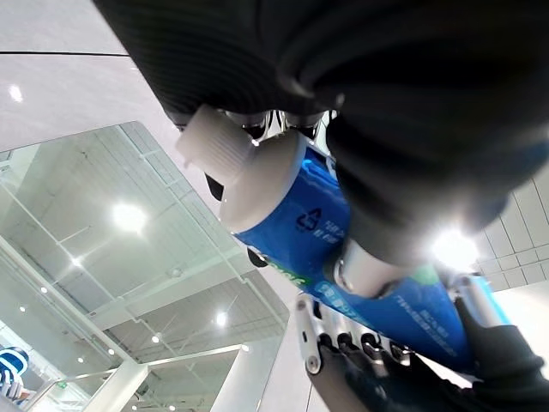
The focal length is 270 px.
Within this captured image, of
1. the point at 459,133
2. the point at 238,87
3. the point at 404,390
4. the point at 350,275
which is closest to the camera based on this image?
the point at 459,133

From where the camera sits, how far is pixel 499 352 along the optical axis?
132mm

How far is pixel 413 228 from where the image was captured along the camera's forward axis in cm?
6.3

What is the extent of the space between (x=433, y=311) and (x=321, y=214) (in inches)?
3.19

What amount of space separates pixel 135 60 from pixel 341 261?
3.45 inches

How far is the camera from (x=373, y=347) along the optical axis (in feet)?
0.545

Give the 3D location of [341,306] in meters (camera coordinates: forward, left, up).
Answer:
(0.120, -0.027, -0.038)

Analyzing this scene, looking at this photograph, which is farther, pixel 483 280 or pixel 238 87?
pixel 483 280

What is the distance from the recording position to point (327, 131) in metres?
0.069

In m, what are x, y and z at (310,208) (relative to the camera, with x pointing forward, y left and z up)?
(0.095, -0.011, 0.005)

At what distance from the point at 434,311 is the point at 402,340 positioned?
23 millimetres

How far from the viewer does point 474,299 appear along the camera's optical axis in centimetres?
14.6

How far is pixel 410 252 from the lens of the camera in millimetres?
73

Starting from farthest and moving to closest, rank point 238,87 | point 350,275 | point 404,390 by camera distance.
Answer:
1. point 404,390
2. point 350,275
3. point 238,87

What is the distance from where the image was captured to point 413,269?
83mm

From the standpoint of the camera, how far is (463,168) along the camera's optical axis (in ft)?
0.165

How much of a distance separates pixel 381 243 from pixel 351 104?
38 millimetres

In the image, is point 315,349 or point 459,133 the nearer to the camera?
point 459,133

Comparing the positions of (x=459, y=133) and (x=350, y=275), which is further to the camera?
(x=350, y=275)

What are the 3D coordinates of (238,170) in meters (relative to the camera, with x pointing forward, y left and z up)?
(0.100, 0.016, 0.019)

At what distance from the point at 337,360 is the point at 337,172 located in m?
0.131

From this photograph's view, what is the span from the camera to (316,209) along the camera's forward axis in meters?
0.095
